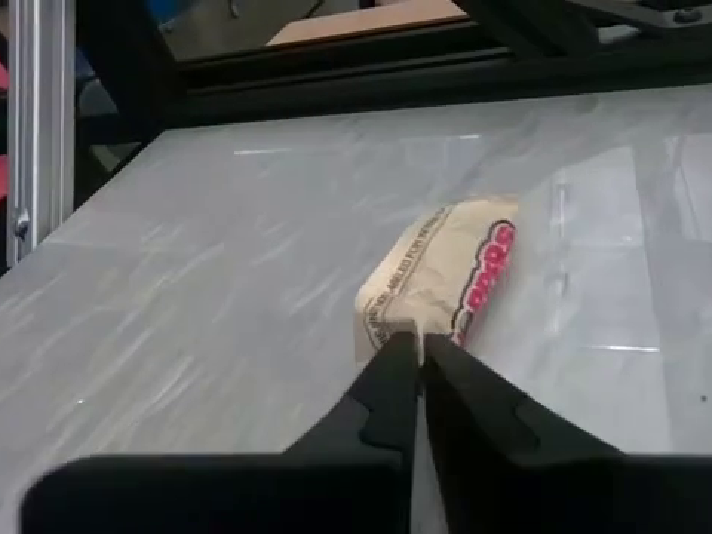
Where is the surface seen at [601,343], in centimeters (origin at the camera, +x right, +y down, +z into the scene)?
(5.8, 1.8, 11.0)

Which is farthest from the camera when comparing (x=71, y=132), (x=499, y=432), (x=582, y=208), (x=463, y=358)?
(x=71, y=132)

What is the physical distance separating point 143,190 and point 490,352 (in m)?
0.185

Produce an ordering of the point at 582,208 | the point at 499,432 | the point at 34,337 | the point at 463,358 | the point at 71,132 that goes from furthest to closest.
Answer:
the point at 71,132 > the point at 34,337 > the point at 582,208 > the point at 463,358 > the point at 499,432

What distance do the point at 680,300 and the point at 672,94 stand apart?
10.8 centimetres

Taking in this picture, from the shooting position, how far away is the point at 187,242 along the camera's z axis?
0.187 meters

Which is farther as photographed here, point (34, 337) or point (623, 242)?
point (34, 337)

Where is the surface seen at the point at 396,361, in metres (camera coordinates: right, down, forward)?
(0.008, 0.017, 0.087)

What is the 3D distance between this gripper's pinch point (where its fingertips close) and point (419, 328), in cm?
0.5

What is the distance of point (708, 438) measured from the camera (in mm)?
89

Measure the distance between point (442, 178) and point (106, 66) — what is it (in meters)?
0.203

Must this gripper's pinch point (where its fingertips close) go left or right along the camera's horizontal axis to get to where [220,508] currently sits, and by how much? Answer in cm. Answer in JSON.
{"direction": "left", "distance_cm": 2.5}

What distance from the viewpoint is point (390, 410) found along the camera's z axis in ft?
0.226

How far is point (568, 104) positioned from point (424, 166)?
0.066m

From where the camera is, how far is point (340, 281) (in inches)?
5.88

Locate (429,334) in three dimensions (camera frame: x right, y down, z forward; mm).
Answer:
(16, 15, 105)

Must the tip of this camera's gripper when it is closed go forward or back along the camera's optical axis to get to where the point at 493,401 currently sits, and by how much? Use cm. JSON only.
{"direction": "back", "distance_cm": 3.7}

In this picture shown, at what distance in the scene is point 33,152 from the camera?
0.230 m

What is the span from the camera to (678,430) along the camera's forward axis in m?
0.092

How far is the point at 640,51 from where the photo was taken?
0.184 metres

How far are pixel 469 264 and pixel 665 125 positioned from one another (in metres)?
0.102

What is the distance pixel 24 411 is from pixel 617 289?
168 mm

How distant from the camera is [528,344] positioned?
0.379 ft

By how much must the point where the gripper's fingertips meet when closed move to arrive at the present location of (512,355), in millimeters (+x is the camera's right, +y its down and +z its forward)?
(23, 3, 6)

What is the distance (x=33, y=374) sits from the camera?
6.05 inches

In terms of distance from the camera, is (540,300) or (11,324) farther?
(11,324)

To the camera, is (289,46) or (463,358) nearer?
(463,358)
